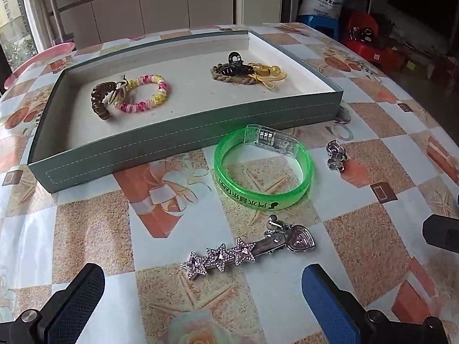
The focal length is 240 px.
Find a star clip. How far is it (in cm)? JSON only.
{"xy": [194, 264], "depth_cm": 13.4}
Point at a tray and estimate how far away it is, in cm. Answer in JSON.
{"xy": [70, 155], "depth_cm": 15.2}
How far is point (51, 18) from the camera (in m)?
0.913
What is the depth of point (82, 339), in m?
0.110
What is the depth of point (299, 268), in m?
0.133
